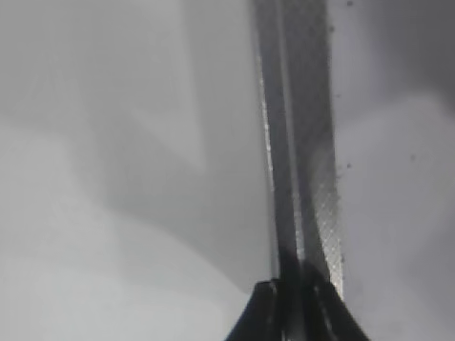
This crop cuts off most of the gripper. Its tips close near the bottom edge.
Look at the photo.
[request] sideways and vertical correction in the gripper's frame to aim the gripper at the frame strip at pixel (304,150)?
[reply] 0.1 inches to the right / 1.5 inches up
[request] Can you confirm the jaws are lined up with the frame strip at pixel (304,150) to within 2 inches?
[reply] Yes
